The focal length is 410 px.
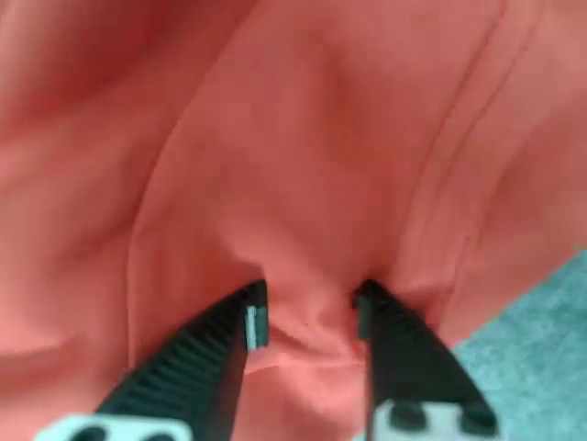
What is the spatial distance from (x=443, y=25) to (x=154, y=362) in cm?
10.1

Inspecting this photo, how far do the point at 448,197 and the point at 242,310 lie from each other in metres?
0.064

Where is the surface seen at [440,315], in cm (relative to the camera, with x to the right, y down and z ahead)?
(4.4, 2.8, 12.2)

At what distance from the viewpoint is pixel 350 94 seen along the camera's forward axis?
0.340ft

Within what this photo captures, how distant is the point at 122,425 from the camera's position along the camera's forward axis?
0.072 m

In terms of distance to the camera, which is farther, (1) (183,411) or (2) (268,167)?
(2) (268,167)

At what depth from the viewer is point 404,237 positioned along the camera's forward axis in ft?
0.384

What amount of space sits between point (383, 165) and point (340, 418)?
0.084 meters

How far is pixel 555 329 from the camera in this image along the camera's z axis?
13.4 cm

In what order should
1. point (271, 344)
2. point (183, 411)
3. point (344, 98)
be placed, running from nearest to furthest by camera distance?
point (183, 411), point (344, 98), point (271, 344)

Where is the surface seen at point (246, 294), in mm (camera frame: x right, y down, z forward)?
(-13, 21, 119)

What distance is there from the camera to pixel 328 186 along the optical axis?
0.112 meters

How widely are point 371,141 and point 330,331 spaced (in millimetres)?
56

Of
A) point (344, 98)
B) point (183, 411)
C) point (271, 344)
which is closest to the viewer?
point (183, 411)

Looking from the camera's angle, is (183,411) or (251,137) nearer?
(183,411)

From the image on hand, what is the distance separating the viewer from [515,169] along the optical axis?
10.8cm

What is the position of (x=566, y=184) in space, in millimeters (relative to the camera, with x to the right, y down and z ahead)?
(71, -10, 107)

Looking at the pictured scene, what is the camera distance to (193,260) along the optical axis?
0.117 m

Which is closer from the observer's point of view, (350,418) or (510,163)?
(510,163)

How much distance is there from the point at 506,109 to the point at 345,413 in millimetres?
103

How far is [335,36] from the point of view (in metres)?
0.098

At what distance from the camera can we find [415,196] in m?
0.113

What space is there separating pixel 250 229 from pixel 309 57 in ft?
0.155
